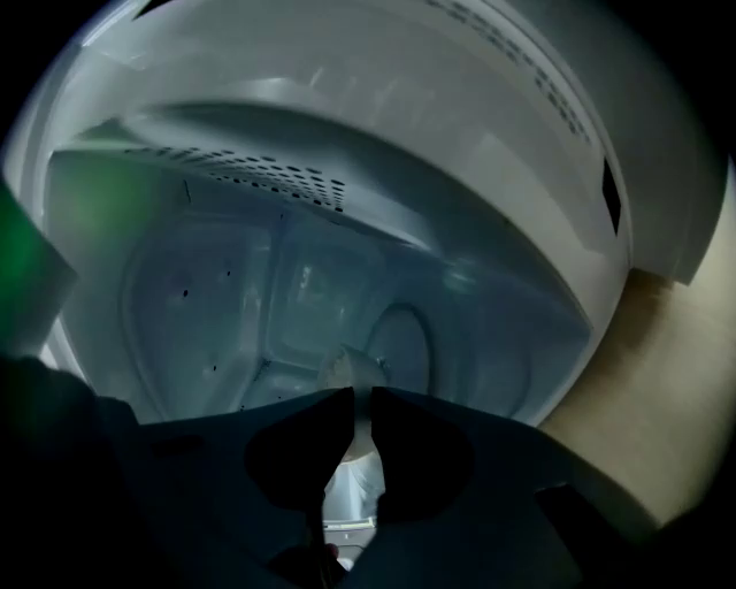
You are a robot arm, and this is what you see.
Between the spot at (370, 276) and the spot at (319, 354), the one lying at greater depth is the spot at (319, 354).
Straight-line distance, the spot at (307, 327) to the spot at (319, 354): 6.3 cm.
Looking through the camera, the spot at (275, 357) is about 31.6 cm away.
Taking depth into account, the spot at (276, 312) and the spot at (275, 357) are 9.5 cm apart.
